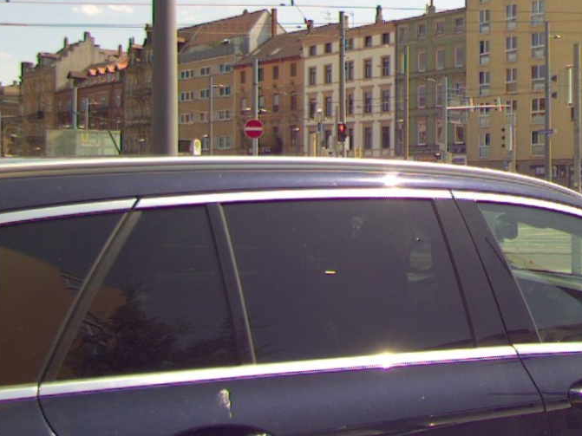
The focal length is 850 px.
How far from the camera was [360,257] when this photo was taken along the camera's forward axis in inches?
120

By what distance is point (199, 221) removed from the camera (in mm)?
2040

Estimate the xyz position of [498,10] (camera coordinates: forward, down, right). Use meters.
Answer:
(73.01, -17.53, 18.34)

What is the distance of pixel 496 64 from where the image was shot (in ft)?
241

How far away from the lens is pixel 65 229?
2029 millimetres

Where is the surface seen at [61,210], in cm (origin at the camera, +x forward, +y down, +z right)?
(186, -2, -47)

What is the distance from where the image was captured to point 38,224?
1.87 m

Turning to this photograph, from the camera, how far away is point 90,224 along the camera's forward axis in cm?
191

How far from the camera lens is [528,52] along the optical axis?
233ft

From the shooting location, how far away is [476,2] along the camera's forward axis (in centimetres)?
7496

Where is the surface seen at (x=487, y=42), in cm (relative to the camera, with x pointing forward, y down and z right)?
(7417, -1498, 1754)

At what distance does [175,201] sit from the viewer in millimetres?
1981
